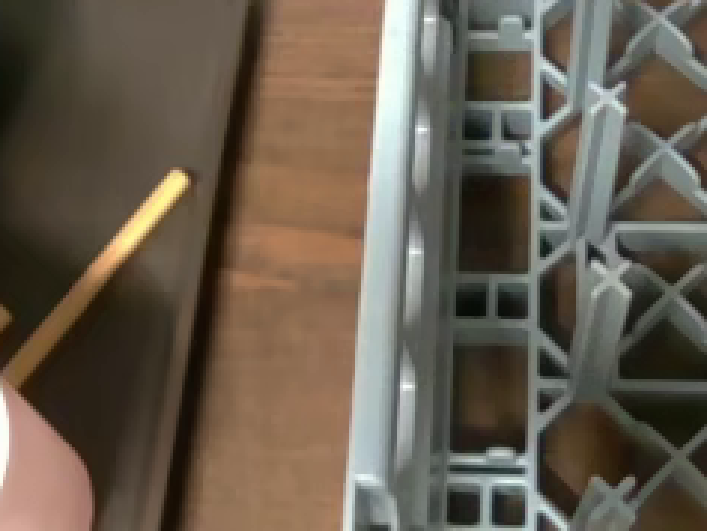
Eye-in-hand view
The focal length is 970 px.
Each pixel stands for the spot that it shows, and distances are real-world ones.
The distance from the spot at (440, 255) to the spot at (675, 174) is 95 mm.
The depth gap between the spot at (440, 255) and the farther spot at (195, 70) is 105 mm.
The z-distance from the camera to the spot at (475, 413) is 309 mm.
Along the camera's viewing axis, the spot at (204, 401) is 332 mm out.
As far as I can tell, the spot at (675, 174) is 321 mm from the camera.
